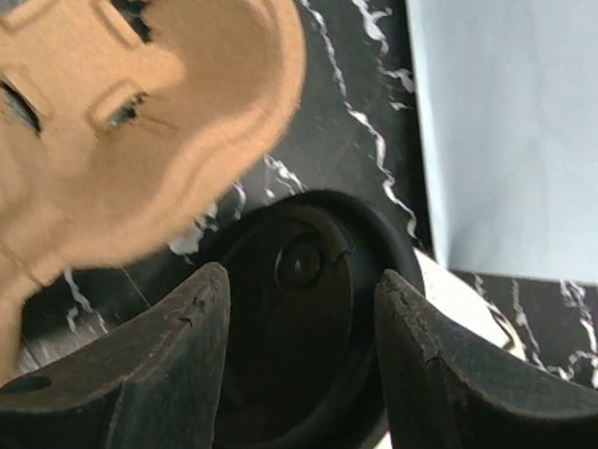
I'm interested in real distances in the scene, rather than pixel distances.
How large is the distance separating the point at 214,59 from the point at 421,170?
11.4 cm

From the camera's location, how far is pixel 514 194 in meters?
0.229

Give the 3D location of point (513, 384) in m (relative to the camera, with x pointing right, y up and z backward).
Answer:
(0.027, -0.020, -0.074)

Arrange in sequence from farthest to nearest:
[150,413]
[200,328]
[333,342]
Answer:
[333,342], [200,328], [150,413]

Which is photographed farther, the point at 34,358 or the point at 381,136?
the point at 381,136

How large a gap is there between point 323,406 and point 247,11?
0.114m

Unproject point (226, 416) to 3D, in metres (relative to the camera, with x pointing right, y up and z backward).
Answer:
(-0.019, -0.051, -0.156)

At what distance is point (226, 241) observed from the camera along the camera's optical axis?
0.624ft

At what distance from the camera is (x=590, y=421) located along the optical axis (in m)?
0.042

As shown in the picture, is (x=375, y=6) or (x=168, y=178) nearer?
(x=168, y=178)

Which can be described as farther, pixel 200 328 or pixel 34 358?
pixel 34 358

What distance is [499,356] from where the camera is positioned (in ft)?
0.290

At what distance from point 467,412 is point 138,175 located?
0.127 m

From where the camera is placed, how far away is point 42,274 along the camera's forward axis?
146 mm

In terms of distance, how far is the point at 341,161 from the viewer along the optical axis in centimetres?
24.4

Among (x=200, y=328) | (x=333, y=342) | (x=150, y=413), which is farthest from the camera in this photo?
(x=333, y=342)

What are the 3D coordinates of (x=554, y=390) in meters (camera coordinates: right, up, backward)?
(0.032, -0.021, -0.071)

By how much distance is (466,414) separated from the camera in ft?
0.206

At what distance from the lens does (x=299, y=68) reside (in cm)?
17.7

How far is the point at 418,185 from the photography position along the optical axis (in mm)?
268

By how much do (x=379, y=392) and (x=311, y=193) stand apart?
6.3 cm

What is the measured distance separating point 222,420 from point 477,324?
18.2 cm

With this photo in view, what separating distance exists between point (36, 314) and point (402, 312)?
0.134 m
